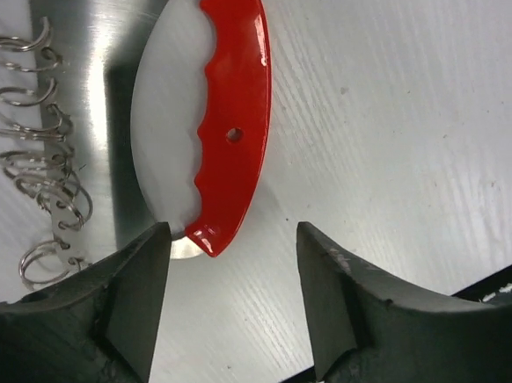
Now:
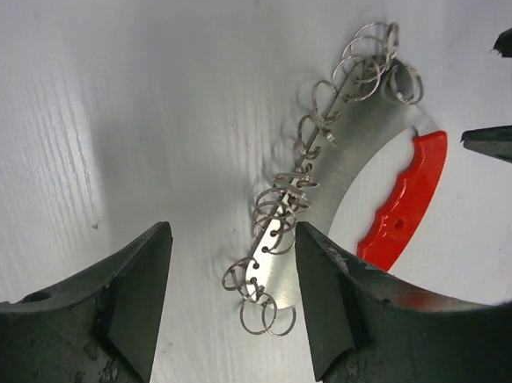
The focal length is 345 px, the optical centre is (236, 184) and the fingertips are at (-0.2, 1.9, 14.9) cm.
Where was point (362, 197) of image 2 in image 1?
[164, 124]
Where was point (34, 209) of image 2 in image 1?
out of view
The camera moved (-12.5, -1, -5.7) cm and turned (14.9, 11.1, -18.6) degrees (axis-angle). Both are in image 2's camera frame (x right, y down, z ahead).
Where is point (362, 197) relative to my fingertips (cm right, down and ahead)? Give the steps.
Same point in image 1: (164, 124)
Lens distortion: small
Corrected for the turn = (164, 124) rotated by (-14.9, -11.1, 18.6) degrees = (103, 181)
Parallax in x = 103 - 362 = -259 px
Pixels from centre = 103 - 236 = -133 px
Depth = (focal length * move right - pixels from centre * move ahead) / parallax = (345 * (-12.5) - (-133) * (-5.7)) / (-259) = (-4312.5 - 758.1) / (-259) = -5070.6 / (-259) = 19.6 cm
Right of the camera = (x - centre x) * depth / focal length = (362 - 236) * 19.6 / 345 = 7.2 cm
Down from the camera = (y - centre y) * depth / focal length = (197 - 184) * 19.6 / 345 = 0.7 cm
Offset = (right, down, depth) - fingertips = (7.2, 0.7, 19.6) - (-0.2, 1.9, 14.9) = (7.4, -1.2, 4.7) cm
If I closed now, would that point be between the fingertips? no
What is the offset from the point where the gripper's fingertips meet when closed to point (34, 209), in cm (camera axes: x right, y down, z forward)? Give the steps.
Same point in image 1: out of view, so can't triangulate
Depth by eye ~ 15.4 cm
Right of the camera = (x - centre x) * depth / focal length = (34 - 236) * 15.4 / 345 = -9.0 cm
Down from the camera = (y - centre y) * depth / focal length = (209 - 184) * 15.4 / 345 = 1.1 cm
Offset = (right, down, depth) - fingertips = (-9.0, 1.1, 15.4) - (-0.2, 1.9, 14.9) = (-8.8, -0.8, 0.5) cm
If I closed now, would that point be between the fingertips? no
